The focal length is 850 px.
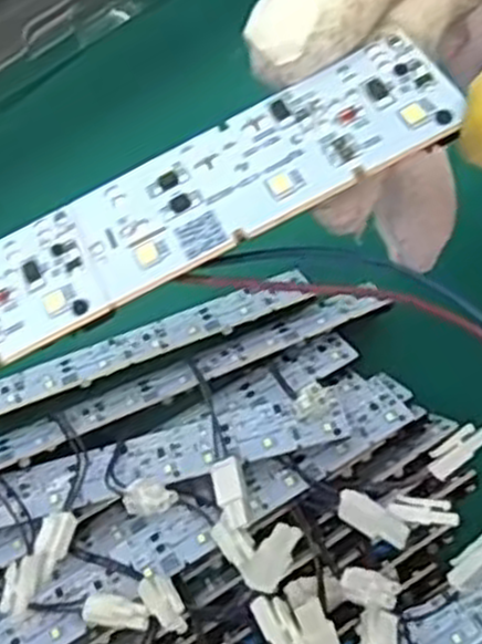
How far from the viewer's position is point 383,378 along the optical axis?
0.364 meters

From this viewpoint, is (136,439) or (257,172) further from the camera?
(136,439)

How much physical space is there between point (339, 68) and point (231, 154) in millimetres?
24

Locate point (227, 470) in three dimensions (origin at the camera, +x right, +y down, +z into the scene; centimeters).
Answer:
(-0.6, 5.5, 32.4)

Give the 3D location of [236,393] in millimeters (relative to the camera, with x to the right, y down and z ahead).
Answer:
(-3, 30, 366)

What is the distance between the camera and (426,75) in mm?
138

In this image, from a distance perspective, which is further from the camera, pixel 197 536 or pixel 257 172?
pixel 197 536

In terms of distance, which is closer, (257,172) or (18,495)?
(257,172)

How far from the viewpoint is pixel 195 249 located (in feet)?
0.435

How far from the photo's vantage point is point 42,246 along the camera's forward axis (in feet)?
0.459

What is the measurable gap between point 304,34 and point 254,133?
1.8 cm

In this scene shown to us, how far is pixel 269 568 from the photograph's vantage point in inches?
11.51

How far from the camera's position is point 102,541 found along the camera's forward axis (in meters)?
0.344

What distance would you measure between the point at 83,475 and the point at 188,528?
0.046m

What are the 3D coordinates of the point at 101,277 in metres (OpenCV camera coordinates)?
(-0.022, -0.007, 0.134)

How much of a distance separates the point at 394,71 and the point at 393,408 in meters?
0.226

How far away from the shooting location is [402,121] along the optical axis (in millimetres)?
135

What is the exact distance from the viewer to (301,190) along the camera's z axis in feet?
0.438

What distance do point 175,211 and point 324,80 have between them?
0.034m

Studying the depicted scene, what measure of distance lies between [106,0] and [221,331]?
0.167 meters

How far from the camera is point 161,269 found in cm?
13.2
